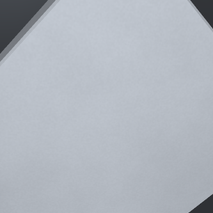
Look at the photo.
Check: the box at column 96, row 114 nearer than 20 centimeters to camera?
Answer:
Yes
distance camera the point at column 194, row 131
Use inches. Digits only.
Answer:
4.2
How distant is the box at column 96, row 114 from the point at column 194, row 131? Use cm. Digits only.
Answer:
3.5
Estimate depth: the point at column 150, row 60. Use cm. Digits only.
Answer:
9.3
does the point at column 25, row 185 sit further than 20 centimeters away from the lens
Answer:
No
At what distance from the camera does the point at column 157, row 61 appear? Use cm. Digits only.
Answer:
9.3
